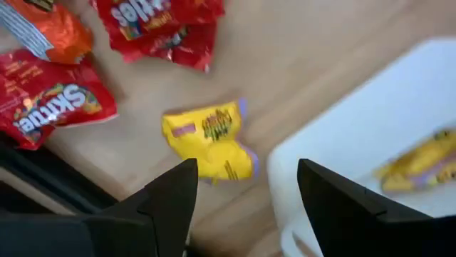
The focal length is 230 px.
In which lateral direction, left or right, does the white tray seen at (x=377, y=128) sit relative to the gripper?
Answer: right
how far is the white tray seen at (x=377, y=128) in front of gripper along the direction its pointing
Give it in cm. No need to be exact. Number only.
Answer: 9
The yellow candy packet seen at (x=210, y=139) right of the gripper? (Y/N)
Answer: N
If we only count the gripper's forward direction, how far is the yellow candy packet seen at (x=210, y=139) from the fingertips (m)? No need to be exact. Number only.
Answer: 0.07
